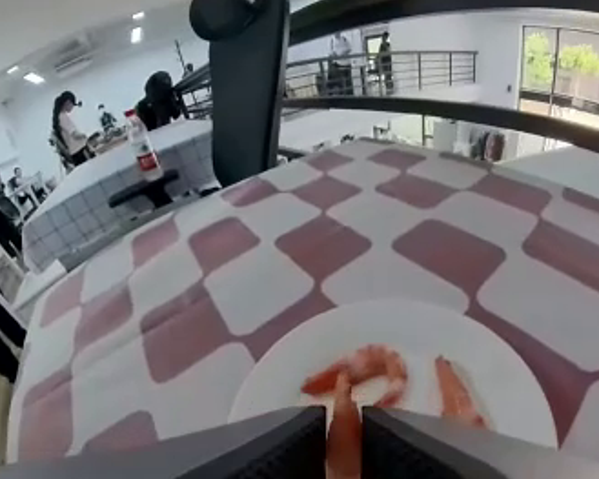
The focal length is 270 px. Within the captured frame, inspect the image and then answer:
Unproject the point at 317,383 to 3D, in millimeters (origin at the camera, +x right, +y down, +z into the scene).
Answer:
(8, 74, 131)

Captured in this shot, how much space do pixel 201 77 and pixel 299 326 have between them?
166.7 centimetres

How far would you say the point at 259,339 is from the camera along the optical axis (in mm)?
176

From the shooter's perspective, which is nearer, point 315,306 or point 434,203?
point 315,306

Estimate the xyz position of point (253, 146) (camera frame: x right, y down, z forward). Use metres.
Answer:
(-0.100, -0.200, 0.589)

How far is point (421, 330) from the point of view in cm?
13.6

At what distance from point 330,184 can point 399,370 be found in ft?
0.865

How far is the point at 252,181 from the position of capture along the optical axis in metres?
0.420

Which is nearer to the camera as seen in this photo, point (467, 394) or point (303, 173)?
point (467, 394)

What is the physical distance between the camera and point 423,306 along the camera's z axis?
14.4cm

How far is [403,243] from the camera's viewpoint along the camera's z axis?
0.221 meters

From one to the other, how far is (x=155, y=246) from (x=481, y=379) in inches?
13.56

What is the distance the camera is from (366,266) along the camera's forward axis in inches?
8.20

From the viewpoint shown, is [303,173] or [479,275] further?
[303,173]

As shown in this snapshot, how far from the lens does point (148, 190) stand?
0.869 metres

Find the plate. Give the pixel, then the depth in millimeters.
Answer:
(497, 376), 103 millimeters

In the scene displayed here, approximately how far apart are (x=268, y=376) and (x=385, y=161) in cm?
34.0

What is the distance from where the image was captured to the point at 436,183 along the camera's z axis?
11.68 inches
